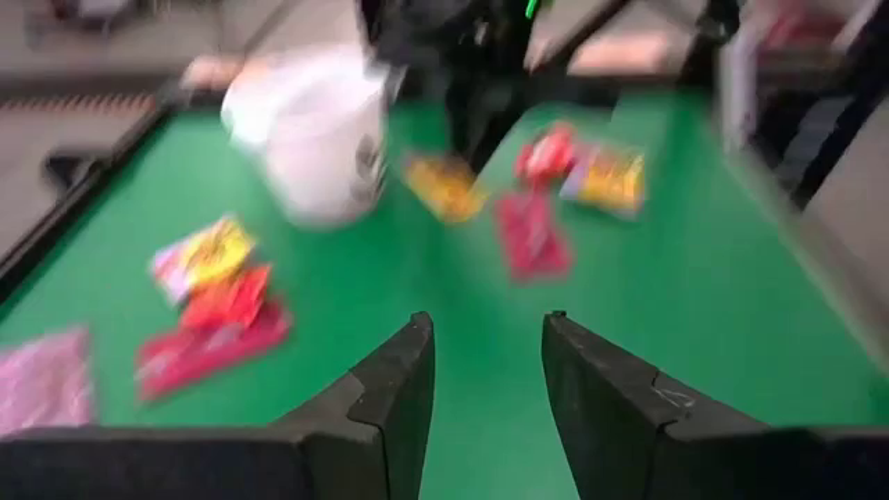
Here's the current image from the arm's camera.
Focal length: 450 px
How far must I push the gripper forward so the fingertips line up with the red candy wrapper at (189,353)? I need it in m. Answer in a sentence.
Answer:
The gripper's remaining advance to be level with the red candy wrapper at (189,353) is 0.203 m.
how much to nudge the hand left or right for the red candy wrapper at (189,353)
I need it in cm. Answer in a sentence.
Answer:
To line the gripper up with the red candy wrapper at (189,353), it needs to move 21.2 cm left.
